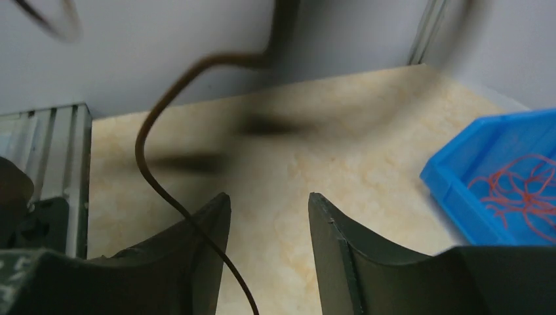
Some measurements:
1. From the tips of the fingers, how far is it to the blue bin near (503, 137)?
about 12.8 inches
